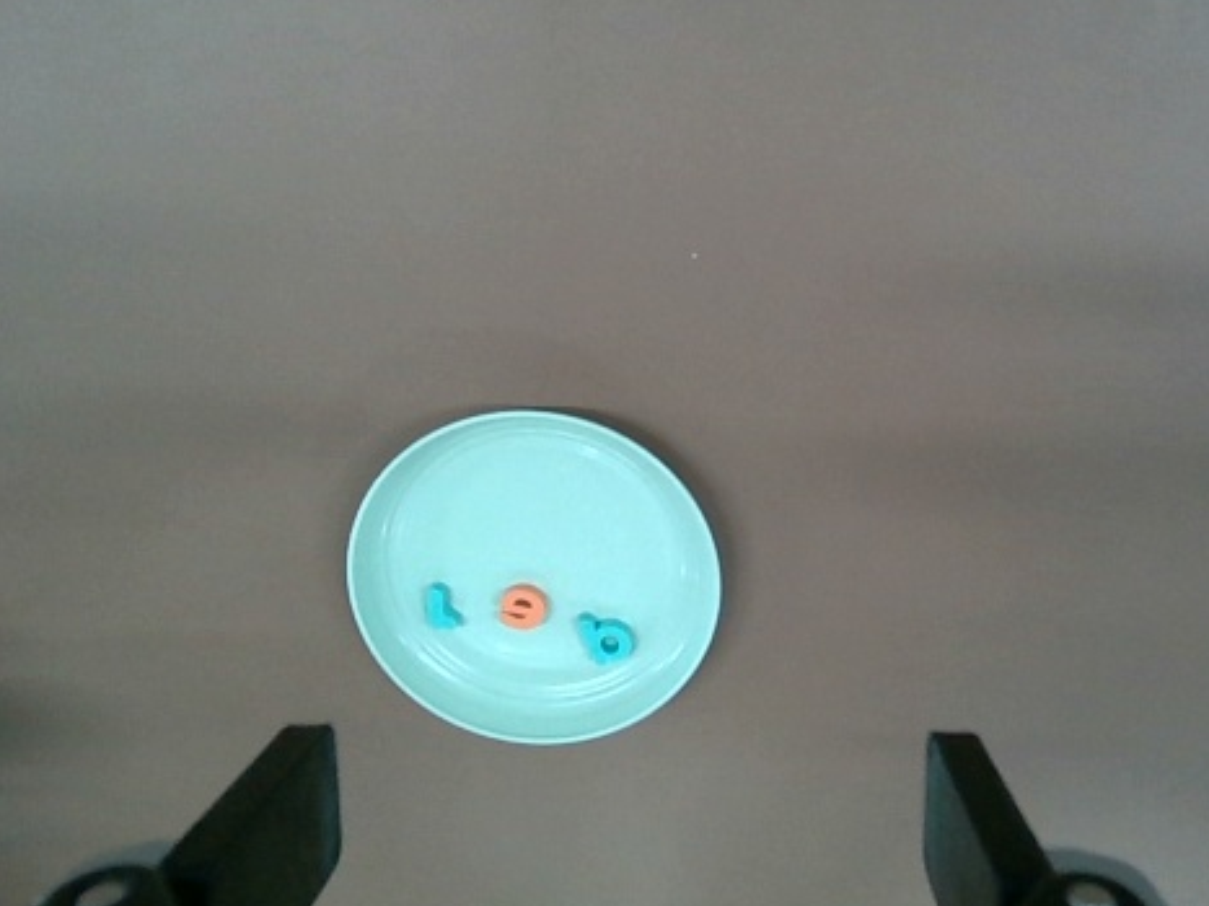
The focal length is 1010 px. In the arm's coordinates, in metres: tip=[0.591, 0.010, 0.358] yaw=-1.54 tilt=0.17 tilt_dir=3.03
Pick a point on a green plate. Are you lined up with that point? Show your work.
Green plate: pixel (519, 490)
Where the gripper would land: (695, 307)
Offset right in the image ≈ -0.095 m
Offset up in the image ≈ -0.099 m
Image right, in the arm's axes = (cos(yaw), sin(yaw)) = (cos(-1.54), sin(-1.54)) = (0.031, -1.000)
Image up, in the arm's axes = (-sin(yaw), cos(yaw)) = (1.000, 0.031)
Move = offset right × image right + offset up × image up = -0.095 × (0.031, -1.000) + (-0.099) × (1.000, 0.031) = (-0.102, 0.092) m
New position = tip + move = (0.591, 0.010) + (-0.102, 0.092) = (0.489, 0.102) m
Distance to move = √((-0.102)² + 0.092²) = 0.137 m
Lined up (within 0.02 m)? 0.137 ≥ 0.02, so no
